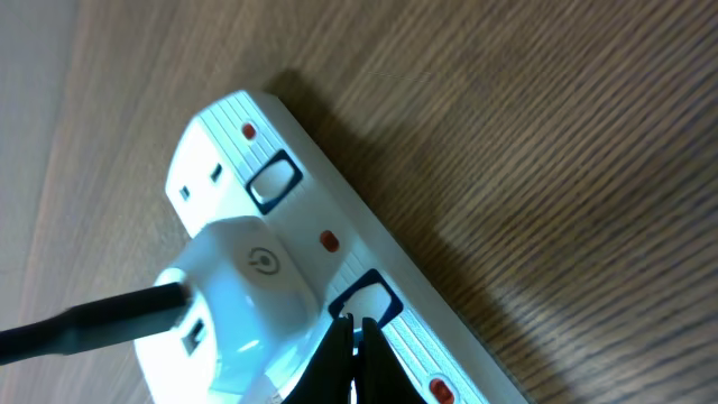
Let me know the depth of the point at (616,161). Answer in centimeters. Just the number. 9
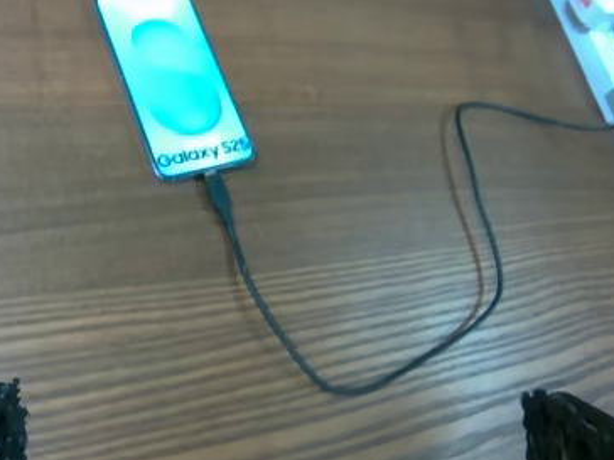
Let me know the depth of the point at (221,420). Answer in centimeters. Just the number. 31
